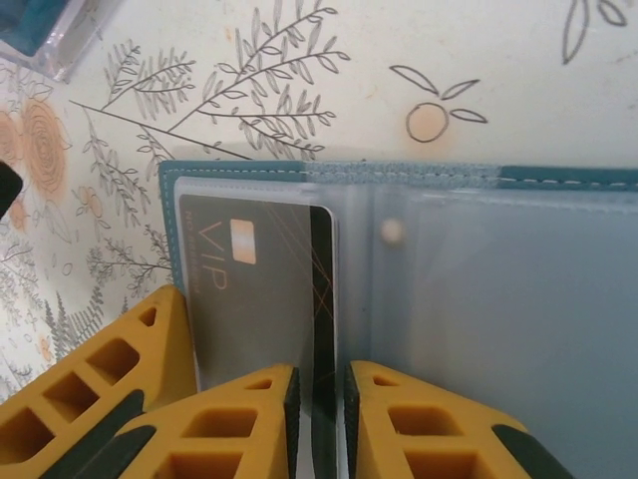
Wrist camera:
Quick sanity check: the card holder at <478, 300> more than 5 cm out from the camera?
yes
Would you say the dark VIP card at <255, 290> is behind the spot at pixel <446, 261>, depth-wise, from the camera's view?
yes
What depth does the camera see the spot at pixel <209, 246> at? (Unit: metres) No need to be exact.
~0.11 m
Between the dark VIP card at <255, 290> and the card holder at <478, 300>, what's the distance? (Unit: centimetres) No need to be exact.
~5 cm
